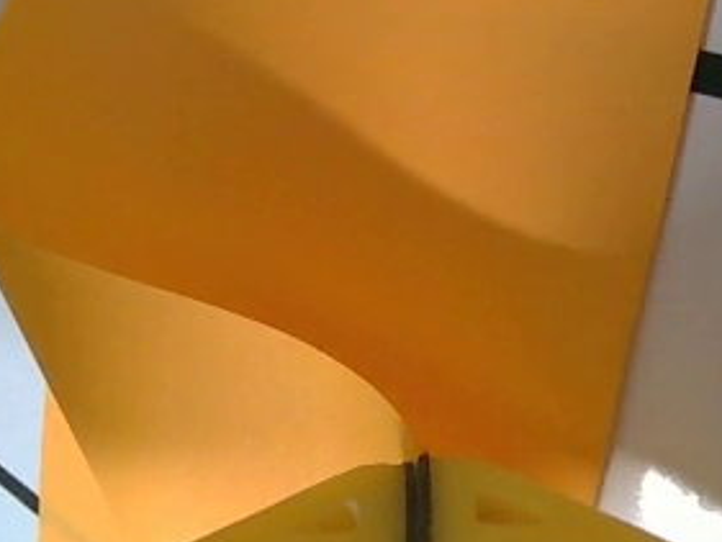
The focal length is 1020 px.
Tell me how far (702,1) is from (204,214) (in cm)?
7.2

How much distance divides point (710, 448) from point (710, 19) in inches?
1.64

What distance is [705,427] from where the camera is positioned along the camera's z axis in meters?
0.100

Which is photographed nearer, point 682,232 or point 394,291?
point 682,232

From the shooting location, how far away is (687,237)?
9.7 cm

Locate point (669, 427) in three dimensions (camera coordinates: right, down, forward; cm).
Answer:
(3.1, 1.6, 10.3)

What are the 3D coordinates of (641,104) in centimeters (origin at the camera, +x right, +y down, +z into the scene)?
(2.7, -1.6, 9.6)

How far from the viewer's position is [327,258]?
0.125 meters

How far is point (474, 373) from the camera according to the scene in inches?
4.51

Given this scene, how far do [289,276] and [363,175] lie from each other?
1.8 cm

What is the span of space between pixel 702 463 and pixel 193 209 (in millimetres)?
72

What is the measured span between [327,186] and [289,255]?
0.011m

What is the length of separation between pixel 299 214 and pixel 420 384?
2.6 centimetres

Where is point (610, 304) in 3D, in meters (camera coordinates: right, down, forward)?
(0.025, 0.003, 0.104)

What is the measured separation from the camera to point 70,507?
180mm

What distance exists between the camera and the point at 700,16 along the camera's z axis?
0.091 m

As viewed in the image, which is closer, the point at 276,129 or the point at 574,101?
the point at 574,101

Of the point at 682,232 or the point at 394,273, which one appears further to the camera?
the point at 394,273

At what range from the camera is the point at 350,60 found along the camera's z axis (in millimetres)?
117

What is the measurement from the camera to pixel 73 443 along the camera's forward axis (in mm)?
176

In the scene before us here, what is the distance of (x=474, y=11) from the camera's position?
4.17 inches
